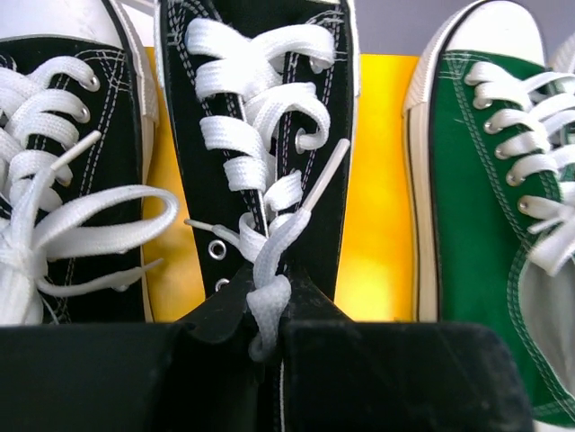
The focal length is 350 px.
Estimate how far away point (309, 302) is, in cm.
9.1
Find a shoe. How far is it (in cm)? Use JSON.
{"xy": [486, 116], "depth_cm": 20.2}
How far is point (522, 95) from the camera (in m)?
0.190
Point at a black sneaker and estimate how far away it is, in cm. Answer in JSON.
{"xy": [262, 116], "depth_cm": 11.3}
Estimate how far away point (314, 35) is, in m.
0.110
